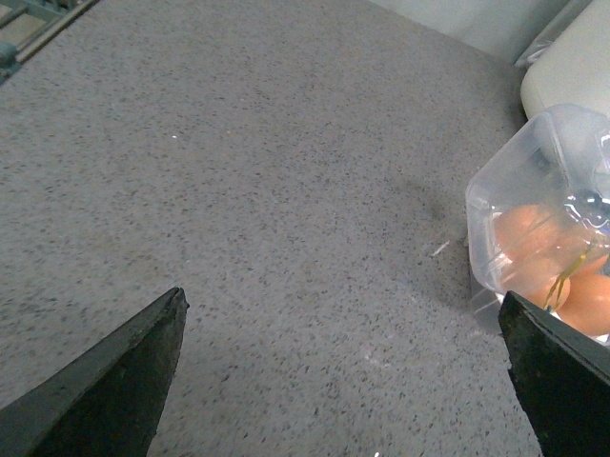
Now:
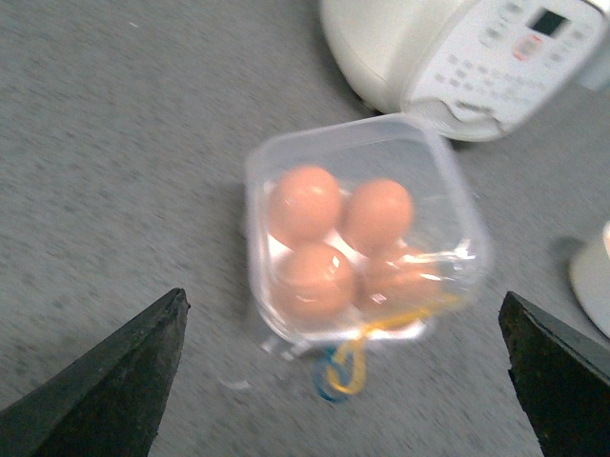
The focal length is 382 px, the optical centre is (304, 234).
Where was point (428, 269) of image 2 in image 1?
out of view
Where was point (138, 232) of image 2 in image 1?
[397, 225]
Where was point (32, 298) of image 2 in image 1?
[346, 251]
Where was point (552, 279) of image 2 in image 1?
out of view
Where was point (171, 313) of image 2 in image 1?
on the gripper
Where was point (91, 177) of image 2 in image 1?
[367, 185]
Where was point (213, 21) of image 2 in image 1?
[428, 85]
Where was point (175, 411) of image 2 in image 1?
[426, 340]
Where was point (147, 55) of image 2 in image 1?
[389, 107]
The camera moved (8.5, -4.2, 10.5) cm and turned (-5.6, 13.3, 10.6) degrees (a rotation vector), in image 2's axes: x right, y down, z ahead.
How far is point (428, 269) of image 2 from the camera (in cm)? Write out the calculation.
Same point in image 1: out of view, so can't triangulate
Estimated depth ≈ 18.6 cm
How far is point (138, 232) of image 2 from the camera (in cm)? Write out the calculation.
Same point in image 1: (397, 225)
Lens distortion: small
With the camera's turn undone = (397, 225) rotated by (5.6, -13.3, -10.6) degrees = (301, 180)
Shift in x = 301 - 138 = 163 px
Pixels from centre = 301 - 304 = -3 px
Depth = (focal length · move right - pixels from centre · move ahead) / shift = (382 · 8.5 - (-3) · 10.5) / 163 = (3247 - (-31.5)) / 163 = 3278.5 / 163 = 20.1 cm
